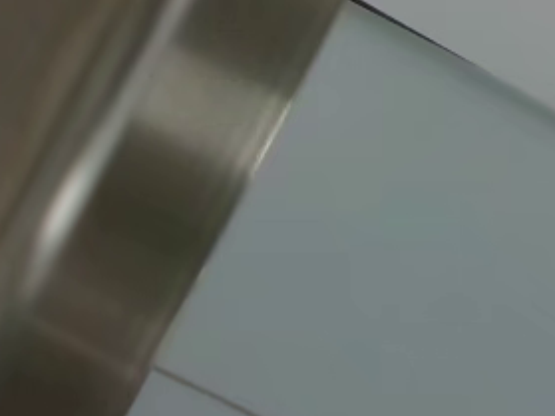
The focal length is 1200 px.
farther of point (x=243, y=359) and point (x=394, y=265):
Point (x=394, y=265).
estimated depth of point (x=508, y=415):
63.1 cm.
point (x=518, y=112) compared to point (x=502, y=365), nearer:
Point (x=502, y=365).
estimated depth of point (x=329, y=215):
69.9 cm.
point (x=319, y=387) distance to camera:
59.8 cm.
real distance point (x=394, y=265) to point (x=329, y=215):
4.8 cm.
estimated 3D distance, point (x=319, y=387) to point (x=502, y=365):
12.1 cm.
